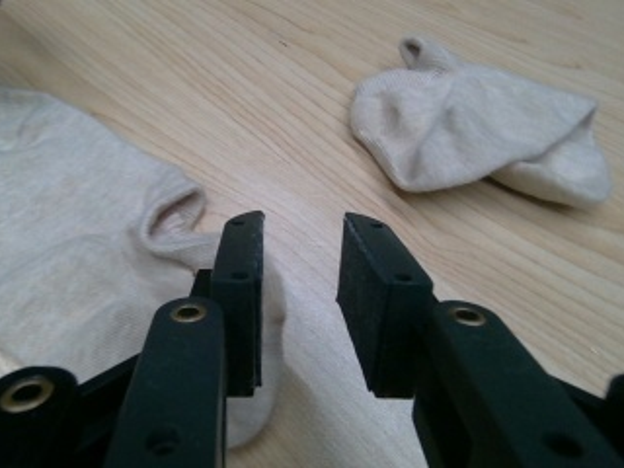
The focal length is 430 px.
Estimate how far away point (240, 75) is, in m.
0.210
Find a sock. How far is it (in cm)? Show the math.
Position in the image: (457, 121)
Edge pixels: (358, 93), (609, 185)
Size in the image = sqrt((609 - 358)^2 + (185 - 93)^2) = 267 px
Physical size ≈ 10.9 cm
Distance from the camera = focal length * physical size / size in the image = 430 * 10.9 / 267 = 17.6 cm
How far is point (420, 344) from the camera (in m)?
0.074
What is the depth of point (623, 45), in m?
0.252
